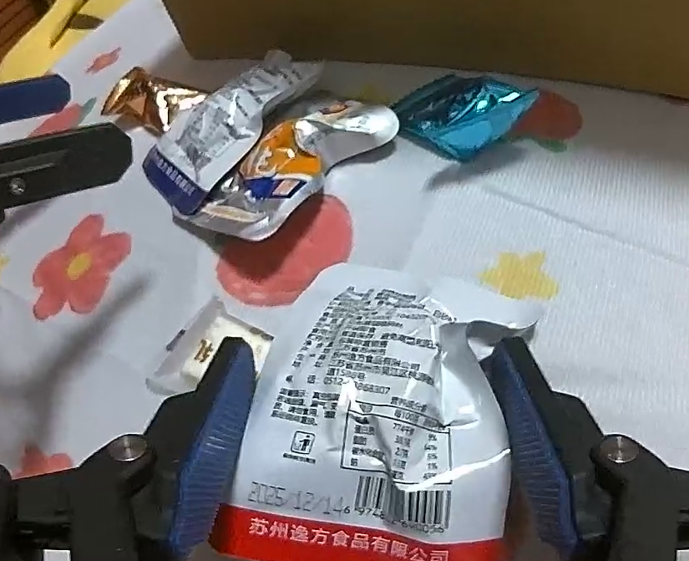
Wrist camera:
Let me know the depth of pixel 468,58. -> It's roughly 7.6 in from the lens.
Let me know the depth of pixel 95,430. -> It's roughly 5.8 in from the lens.
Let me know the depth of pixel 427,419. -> It's roughly 4.1 in from the lens.
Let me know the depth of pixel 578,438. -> It's roughly 3.2 in from the lens.
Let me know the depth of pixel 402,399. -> It's roughly 4.2 in from the lens.
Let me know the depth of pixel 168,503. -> It's roughly 2.9 in from the lens.
